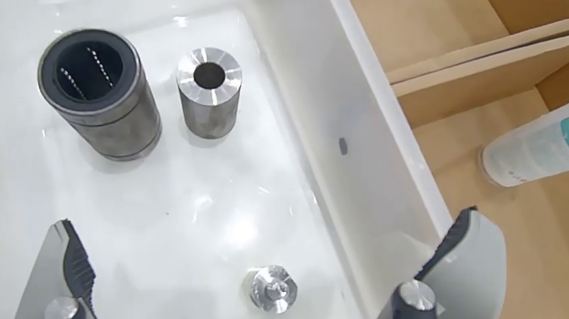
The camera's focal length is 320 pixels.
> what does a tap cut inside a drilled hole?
Internal screw threads.
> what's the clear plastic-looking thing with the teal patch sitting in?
The cardboard box on the right.
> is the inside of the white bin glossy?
Yes, it's shiny.
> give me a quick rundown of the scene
A glossy white bin holds a few round metal parts, including a wide hollow cylinder with a dark lining and a smaller one with a hole in its end. To the right is a cardboard box with dividers and a translucent item with a teal patch in it. Two gripper fingers show along the bottom edge.
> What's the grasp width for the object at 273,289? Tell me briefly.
My estimate is 2.9 centimeters.
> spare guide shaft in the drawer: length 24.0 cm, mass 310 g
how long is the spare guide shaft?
24.0 cm
